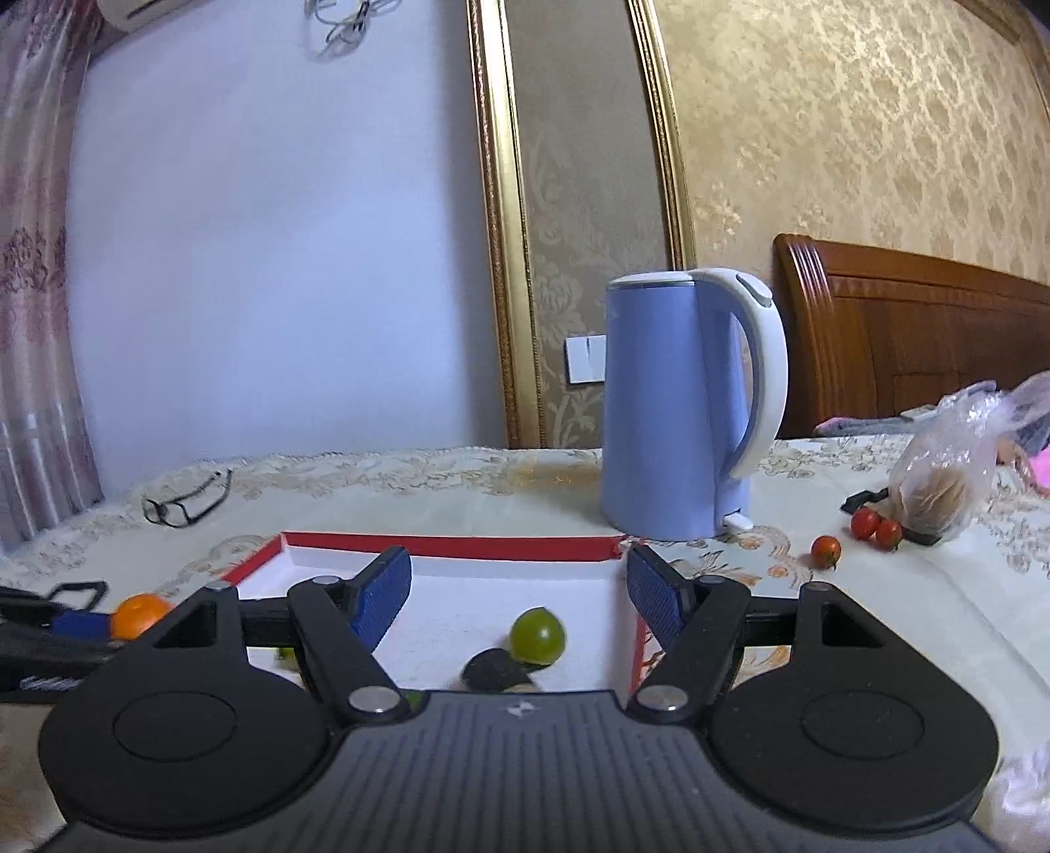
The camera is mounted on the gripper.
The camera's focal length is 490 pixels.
Would you say the orange or the plastic bag at (920, 475) is farther from the camera?
The plastic bag, I'd say.
Set the gripper width for the green fruit at (537, 635): how wide is it? [mm]
It measures about 33 millimetres.
How far does the blue kettle lie from the point of view of this shot? [mm]
The blue kettle sits about 392 millimetres away.
